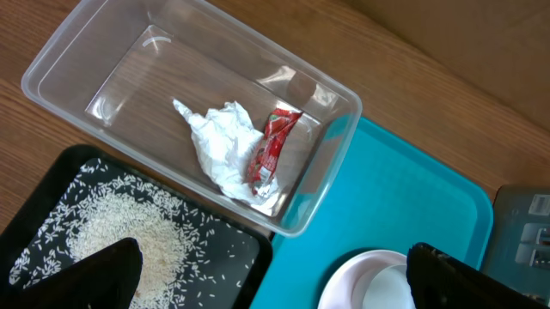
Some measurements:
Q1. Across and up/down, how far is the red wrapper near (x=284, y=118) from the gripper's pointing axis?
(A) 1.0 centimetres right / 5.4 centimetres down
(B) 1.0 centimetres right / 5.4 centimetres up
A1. A

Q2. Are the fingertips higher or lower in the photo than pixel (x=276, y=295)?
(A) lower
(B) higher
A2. B

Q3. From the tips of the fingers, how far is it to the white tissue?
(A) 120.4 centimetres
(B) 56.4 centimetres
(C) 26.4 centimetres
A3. C

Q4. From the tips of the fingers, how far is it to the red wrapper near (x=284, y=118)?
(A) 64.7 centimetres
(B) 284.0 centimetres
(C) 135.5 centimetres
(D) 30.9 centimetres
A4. D

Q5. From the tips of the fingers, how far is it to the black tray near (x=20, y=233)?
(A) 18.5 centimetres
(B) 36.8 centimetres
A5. B

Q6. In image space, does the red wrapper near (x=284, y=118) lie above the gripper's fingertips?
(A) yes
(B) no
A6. A

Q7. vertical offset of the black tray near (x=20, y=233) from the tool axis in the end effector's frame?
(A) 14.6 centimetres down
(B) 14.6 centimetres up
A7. A

